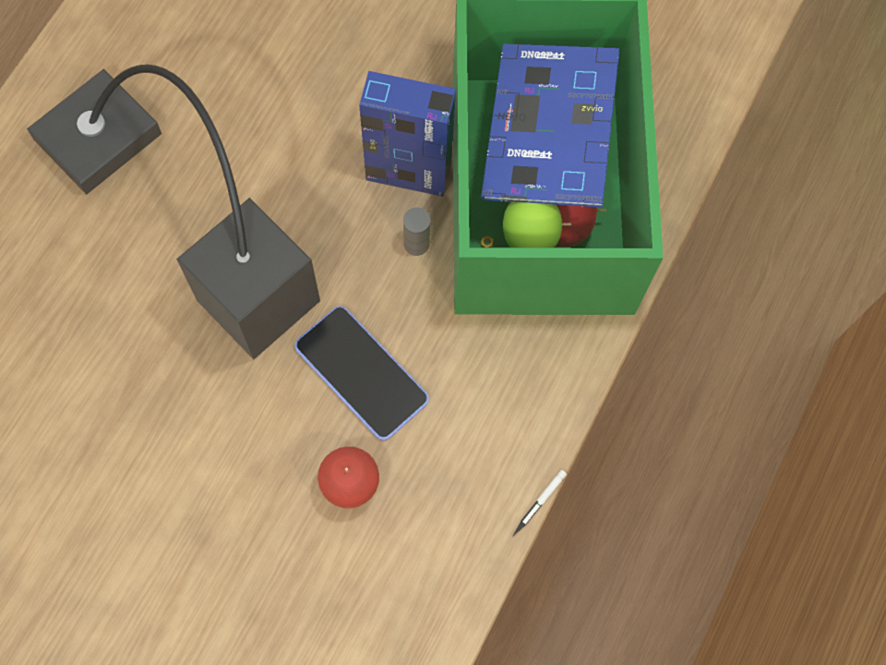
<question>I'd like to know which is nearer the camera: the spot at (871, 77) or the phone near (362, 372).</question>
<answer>phone near (362, 372)</answer>
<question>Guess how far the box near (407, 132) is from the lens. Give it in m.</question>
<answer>1.31</answer>
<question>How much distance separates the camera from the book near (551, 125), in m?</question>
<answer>1.32</answer>
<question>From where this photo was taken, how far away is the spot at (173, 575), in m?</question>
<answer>1.30</answer>
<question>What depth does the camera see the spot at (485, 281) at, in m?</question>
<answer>1.30</answer>
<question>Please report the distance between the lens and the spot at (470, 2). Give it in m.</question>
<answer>1.33</answer>
